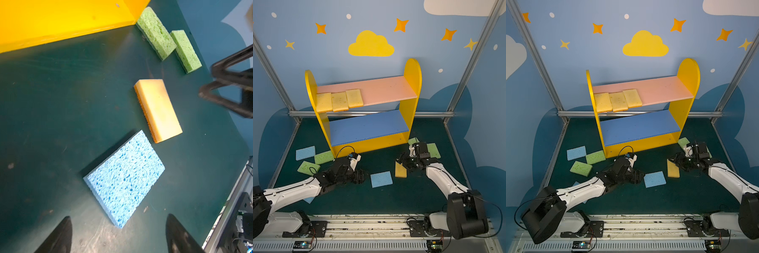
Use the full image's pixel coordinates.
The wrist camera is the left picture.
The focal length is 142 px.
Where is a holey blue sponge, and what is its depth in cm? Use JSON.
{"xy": [124, 177], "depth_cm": 19.8}
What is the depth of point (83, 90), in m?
0.22
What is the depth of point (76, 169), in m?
0.18
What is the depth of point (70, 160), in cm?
18.2
